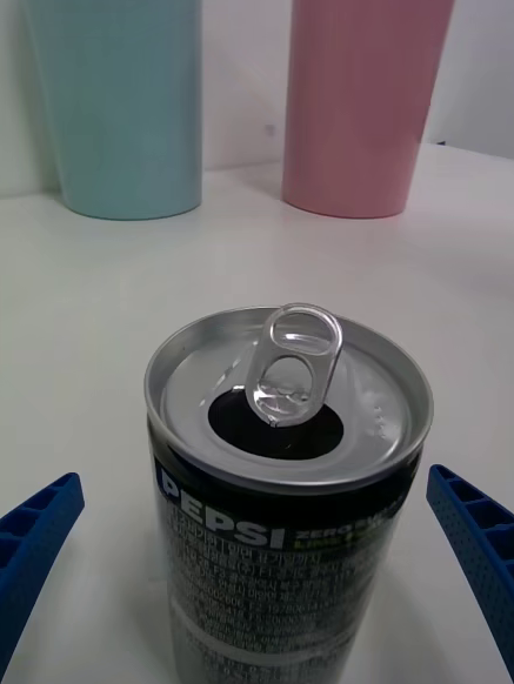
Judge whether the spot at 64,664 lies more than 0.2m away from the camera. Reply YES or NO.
NO
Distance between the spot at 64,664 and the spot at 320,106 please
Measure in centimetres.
48.4
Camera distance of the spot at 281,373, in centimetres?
9.1
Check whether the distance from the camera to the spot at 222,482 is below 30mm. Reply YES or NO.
NO
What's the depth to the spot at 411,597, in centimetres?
15.4
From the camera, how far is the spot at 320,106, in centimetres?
46.5
